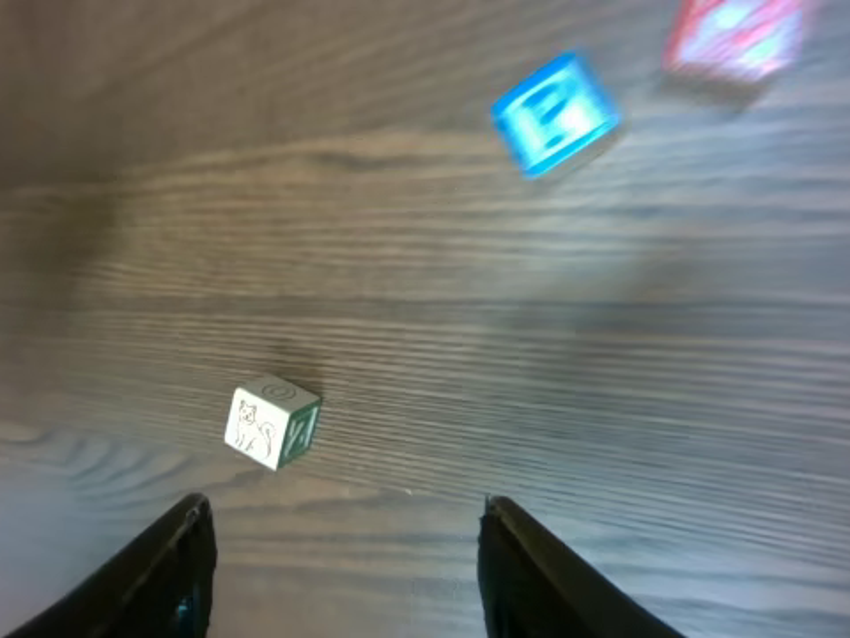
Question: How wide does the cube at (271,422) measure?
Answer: Probably around 1.7in.

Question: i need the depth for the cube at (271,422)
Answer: The cube at (271,422) sits about 10.0in away.

